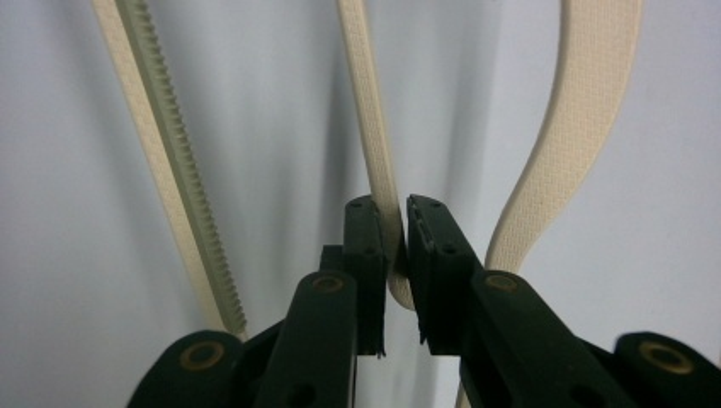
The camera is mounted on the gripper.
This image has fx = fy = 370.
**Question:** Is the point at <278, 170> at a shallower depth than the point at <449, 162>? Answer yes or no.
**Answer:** Yes.

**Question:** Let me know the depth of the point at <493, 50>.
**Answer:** 17.1 cm.

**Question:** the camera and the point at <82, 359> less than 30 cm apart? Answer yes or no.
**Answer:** Yes.

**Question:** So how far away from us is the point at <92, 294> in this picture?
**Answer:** 11.7 cm.

